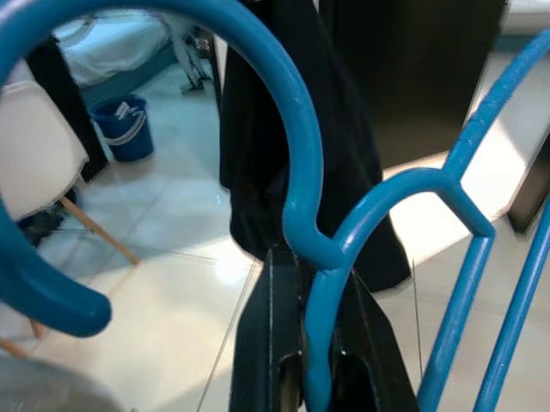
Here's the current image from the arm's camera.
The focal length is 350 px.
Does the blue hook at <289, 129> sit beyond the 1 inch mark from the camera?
Yes
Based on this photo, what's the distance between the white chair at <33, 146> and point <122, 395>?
25.4 inches
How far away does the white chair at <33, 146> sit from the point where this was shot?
33.4 inches
